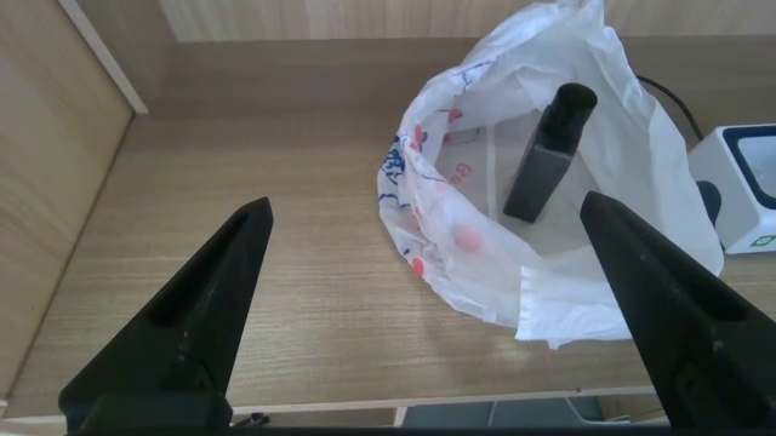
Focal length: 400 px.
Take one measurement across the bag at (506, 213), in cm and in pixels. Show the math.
Actual size ≈ 24.1 cm
Opposite edges: (415, 268), (668, 118)
Size in the image = sqrt((668 - 415)^2 + (268 - 118)^2) = 294 px
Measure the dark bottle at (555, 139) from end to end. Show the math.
Actual size ≈ 12.6 cm
Opposite edges: (518, 217), (582, 85)
Size in the image = sqrt((582 - 518)^2 + (217 - 85)^2) = 147 px
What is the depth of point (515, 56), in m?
0.393
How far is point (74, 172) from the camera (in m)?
0.352
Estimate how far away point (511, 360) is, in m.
0.310
